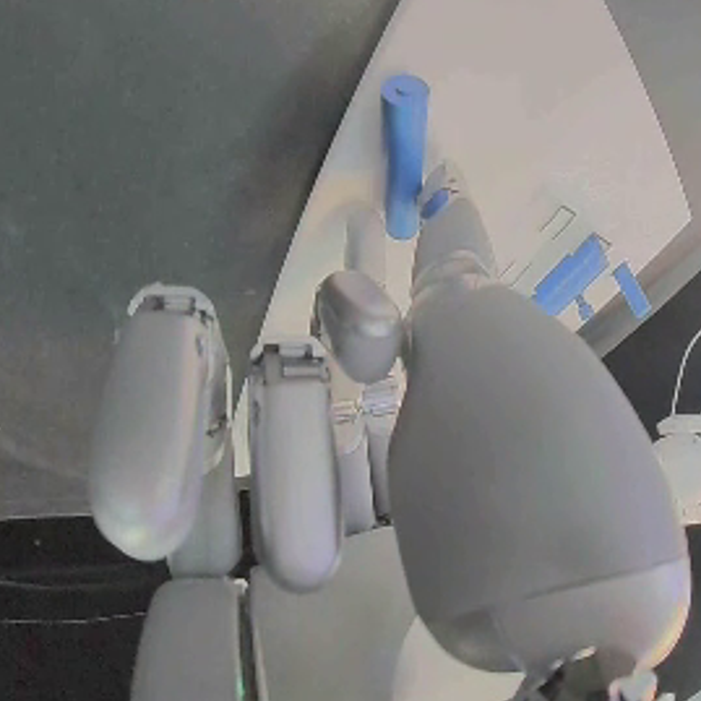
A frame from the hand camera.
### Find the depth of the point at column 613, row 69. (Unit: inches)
approximately 4.0 inches

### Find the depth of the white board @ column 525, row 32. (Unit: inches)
approximately 3.5 inches

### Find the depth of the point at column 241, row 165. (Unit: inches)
approximately 4.3 inches

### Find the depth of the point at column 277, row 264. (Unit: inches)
approximately 5.9 inches

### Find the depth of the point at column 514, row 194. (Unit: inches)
approximately 5.8 inches

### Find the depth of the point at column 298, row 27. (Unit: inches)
approximately 3.2 inches

